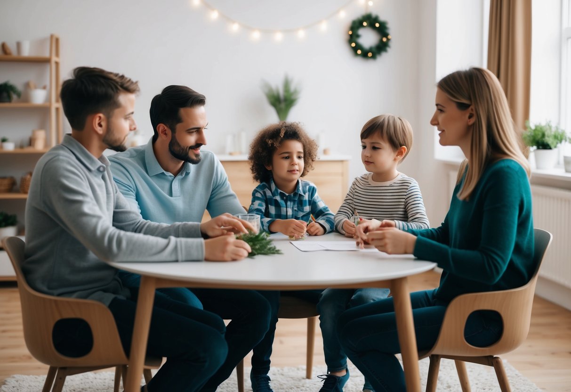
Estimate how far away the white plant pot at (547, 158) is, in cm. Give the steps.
Edges: (534, 159), (557, 159)
Real size ≈ 14.0 cm
Apparent size = 557 − 534 = 23 px
Focal length ≈ 580 px
Distance from the camera = focal length × real size ÷ apparent size = 580 × 14.0 ÷ 23 = 353.0 cm
